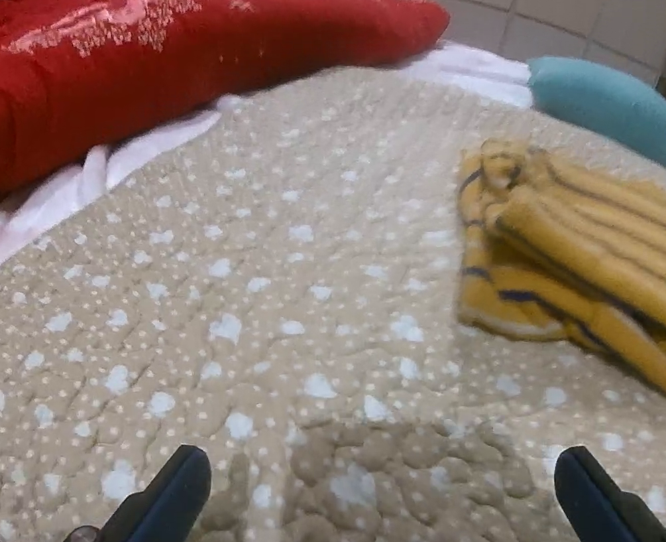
The distance from the camera to the surface at (x=234, y=513) comes out to 12.5 cm.
Comparing how far the surface at (x=623, y=154) and the surface at (x=600, y=134) are from the camera, the nearer is the surface at (x=623, y=154).
Measured from the camera, the surface at (x=466, y=506) is 13.2 cm away.
Measured from the camera, the surface at (x=554, y=381) is 18.7 cm away.
The distance from the camera to the surface at (x=607, y=330) is 18.4 cm.
The range from the camera to the surface at (x=238, y=476) is 13.5 cm.
